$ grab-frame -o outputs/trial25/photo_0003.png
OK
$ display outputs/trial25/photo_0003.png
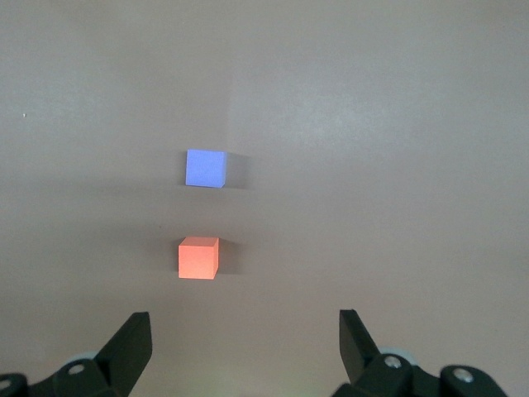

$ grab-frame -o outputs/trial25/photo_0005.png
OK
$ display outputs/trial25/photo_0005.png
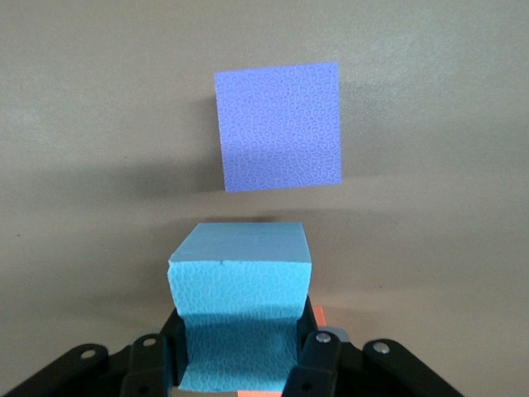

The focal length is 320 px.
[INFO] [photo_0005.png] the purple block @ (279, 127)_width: 5.6 cm
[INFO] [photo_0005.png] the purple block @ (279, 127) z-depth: 14.9 cm
